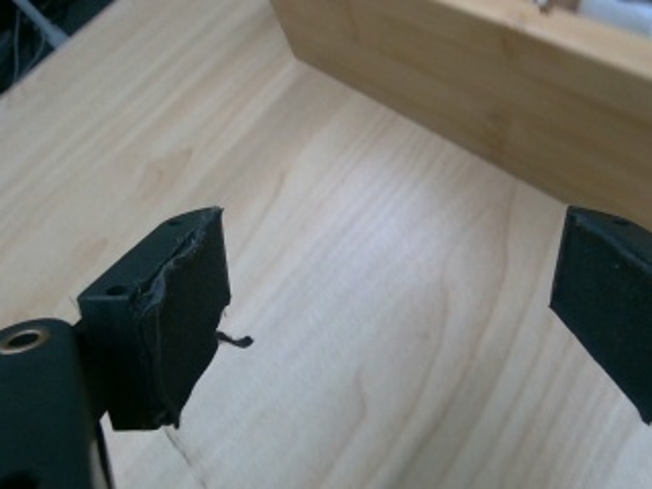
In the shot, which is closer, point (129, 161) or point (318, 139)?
point (318, 139)

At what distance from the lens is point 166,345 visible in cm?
6.9

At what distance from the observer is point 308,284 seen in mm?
195

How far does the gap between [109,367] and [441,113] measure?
6.67 inches

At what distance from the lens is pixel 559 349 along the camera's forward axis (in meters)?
0.153

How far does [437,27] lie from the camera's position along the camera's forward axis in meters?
0.154

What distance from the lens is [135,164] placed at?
0.263 meters

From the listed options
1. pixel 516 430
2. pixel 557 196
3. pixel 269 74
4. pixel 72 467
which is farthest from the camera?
pixel 269 74

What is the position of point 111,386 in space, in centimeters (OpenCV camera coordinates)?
(-3.1, 2.1, 6.6)

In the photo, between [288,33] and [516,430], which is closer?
[516,430]

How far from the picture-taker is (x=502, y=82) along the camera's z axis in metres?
0.150

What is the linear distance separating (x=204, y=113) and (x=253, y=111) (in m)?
0.033

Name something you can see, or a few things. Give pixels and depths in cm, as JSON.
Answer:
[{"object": "box wall", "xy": [559, 92], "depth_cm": 13.4}]

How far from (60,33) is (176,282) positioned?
1.952 meters

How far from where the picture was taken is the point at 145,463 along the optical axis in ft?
0.595

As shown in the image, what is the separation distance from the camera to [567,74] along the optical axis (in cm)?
12.6

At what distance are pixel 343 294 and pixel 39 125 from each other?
0.254m

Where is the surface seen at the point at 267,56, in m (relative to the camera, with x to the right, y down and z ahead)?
(-0.035, -0.116, 0.273)
